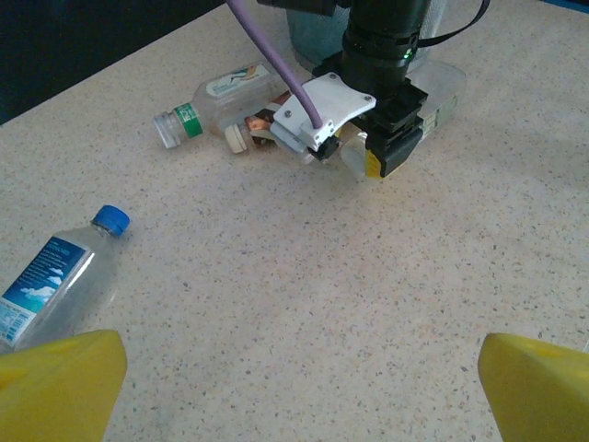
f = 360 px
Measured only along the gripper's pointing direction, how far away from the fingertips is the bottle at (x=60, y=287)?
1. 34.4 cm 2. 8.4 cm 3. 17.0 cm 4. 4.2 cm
3

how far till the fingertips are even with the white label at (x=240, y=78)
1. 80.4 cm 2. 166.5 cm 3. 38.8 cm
3

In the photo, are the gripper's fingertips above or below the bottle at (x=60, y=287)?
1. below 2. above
1

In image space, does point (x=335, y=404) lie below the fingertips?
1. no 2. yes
2

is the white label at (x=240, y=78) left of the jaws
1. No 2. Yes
2

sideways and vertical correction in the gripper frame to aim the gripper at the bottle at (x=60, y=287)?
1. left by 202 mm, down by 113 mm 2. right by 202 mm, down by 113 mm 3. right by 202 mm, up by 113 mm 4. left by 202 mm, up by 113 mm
1

